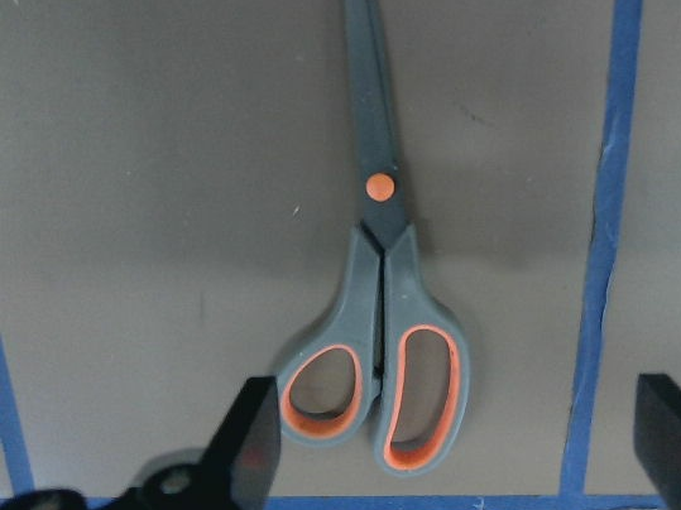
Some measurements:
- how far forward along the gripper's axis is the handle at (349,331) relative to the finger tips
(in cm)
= 5.9
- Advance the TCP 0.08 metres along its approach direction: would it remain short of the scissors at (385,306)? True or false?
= False.
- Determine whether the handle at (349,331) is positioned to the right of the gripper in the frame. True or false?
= False.
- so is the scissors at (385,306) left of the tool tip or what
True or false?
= True.
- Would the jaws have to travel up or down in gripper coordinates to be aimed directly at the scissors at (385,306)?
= up
